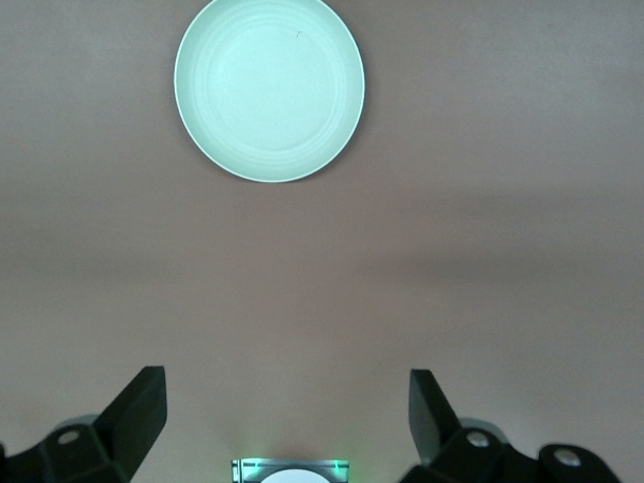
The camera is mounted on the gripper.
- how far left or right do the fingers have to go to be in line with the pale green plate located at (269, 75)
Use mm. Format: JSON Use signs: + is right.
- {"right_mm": -46}
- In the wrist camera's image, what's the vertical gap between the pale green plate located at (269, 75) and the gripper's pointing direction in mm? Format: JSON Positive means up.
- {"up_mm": 205}
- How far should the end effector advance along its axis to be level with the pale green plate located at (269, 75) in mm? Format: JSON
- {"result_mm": 368}
